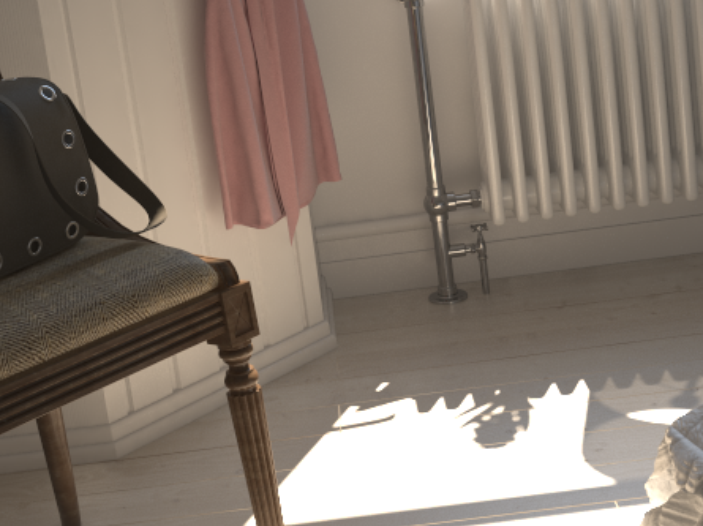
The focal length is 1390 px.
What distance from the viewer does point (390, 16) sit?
110 inches

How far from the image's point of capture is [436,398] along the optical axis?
240cm

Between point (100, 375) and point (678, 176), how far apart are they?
4.99ft

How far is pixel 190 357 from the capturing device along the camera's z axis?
2436 mm

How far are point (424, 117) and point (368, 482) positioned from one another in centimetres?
87

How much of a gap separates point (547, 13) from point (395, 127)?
0.41m

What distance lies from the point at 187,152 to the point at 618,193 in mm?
884

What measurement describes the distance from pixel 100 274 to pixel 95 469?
0.71 m

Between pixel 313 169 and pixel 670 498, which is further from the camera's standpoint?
pixel 313 169

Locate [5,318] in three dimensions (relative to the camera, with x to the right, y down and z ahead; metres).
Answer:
(-0.39, 0.06, 1.56)

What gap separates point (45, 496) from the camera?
2.22 meters

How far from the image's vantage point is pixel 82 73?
7.19 ft

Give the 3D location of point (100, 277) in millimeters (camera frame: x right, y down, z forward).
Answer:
(-299, 16, 1660)

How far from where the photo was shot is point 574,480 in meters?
2.07

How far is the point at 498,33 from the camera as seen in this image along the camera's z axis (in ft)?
8.68

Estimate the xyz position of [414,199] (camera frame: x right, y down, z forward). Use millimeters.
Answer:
(131, -133, 2902)

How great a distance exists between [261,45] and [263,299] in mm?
472

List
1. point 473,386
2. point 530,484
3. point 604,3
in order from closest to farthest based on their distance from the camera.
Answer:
point 530,484
point 473,386
point 604,3

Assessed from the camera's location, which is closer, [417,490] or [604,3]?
[417,490]

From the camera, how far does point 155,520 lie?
2.11 meters

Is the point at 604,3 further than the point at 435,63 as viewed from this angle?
No

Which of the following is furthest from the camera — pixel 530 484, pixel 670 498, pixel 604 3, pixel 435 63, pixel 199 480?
pixel 435 63

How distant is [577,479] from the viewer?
207 centimetres
